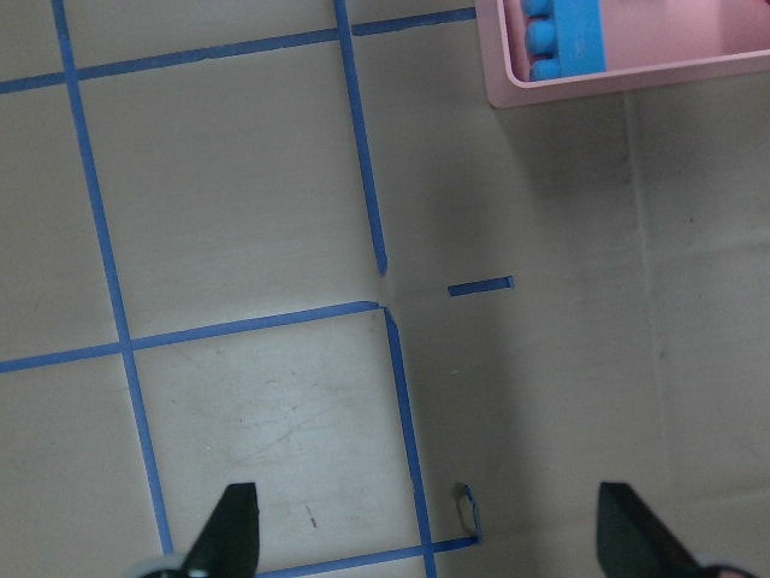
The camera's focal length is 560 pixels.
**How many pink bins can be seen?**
One

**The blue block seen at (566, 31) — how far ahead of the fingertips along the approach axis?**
about 0.327 m

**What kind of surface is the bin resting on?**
A flat grey surface marked with blue tape lines

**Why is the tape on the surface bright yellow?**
The tape on the surface is actually blue, not yellow.

